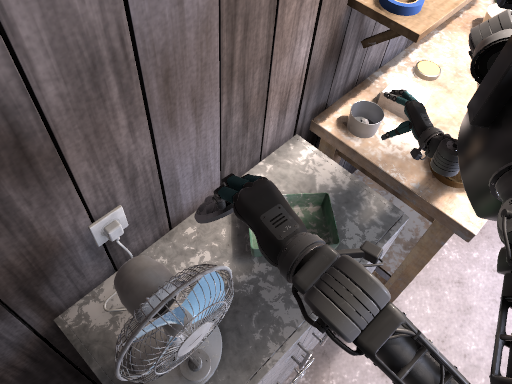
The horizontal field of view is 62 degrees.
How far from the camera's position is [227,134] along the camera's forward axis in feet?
3.67

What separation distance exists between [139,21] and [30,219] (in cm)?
40.3

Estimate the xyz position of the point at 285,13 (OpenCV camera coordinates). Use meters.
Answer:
(0.067, -0.407, 0.977)

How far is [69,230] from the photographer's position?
87.9 cm

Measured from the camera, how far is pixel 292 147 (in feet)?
4.60

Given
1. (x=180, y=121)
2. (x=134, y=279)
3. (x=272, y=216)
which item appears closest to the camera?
(x=272, y=216)

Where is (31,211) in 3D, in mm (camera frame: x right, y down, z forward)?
(-403, 35, 768)

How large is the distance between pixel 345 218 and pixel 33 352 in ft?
2.95

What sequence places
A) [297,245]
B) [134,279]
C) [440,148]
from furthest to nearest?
1. [440,148]
2. [134,279]
3. [297,245]

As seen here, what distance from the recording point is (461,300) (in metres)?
2.05

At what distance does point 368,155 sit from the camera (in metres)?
1.38

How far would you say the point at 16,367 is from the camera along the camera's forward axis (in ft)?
3.46

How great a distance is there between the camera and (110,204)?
3.050 feet

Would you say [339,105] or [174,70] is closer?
[174,70]

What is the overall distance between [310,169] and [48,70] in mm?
876

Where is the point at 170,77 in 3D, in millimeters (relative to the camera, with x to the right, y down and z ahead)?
(-164, -219, 821)

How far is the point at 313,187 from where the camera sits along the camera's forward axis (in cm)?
131.3

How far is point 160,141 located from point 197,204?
343 mm

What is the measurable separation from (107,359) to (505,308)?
2.709 ft

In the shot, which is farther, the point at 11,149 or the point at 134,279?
the point at 134,279

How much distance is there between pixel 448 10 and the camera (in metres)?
1.12

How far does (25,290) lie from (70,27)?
56.7 centimetres

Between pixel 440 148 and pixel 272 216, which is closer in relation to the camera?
pixel 272 216
